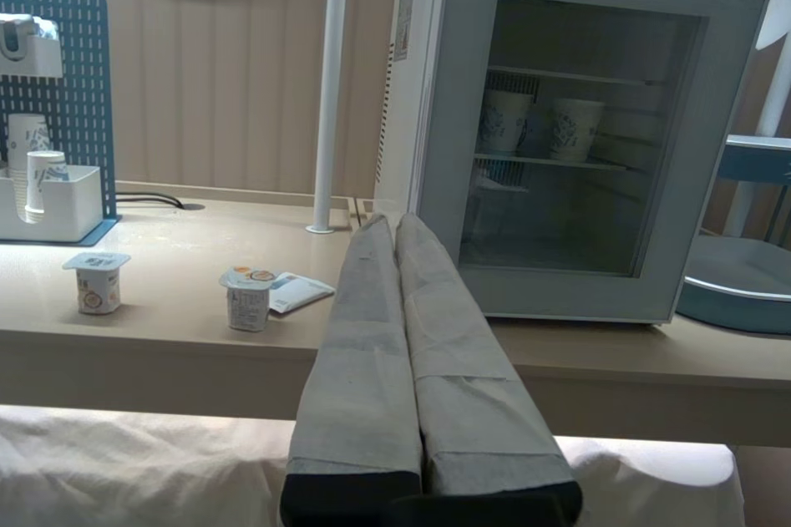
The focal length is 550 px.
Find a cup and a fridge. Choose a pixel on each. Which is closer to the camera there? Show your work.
Cup: at (574, 114), depth ≈ 78.8 cm
Fridge: at (630, 28), depth ≈ 67.9 cm
Compare the depths: 67.9 < 78.8
Closer: fridge
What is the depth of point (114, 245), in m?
0.903
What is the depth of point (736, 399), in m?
0.671
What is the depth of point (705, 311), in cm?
80.3
